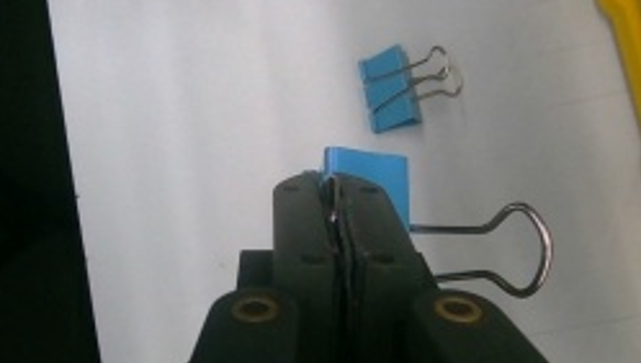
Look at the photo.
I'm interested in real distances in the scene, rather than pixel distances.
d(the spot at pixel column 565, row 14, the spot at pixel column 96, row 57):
27.3 centimetres
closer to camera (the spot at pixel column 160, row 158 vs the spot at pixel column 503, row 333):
The spot at pixel column 503, row 333
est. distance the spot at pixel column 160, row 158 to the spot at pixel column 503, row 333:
27.8 centimetres
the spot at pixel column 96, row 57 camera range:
33.0 centimetres
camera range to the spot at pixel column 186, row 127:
32.3 centimetres
